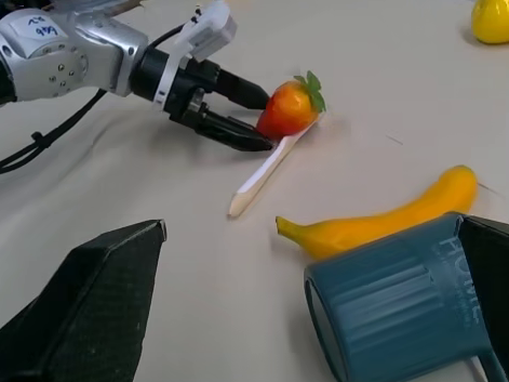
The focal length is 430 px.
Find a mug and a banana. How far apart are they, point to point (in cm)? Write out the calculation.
Mug: pixel (407, 311), depth ~ 19.7 cm
Banana: pixel (383, 221), depth ~ 28.6 cm
Offset in the image plane ~ 3.7 cm
Depth offset = 28.6 - 19.7 = 8.9 cm
Distance = sqrt(offset in the image plane**2 + depth offset**2) = sqrt(3.7**2 + 8.9**2) = 9.6 cm
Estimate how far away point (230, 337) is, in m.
0.263
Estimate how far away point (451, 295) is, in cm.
19.8
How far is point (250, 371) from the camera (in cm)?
24.6
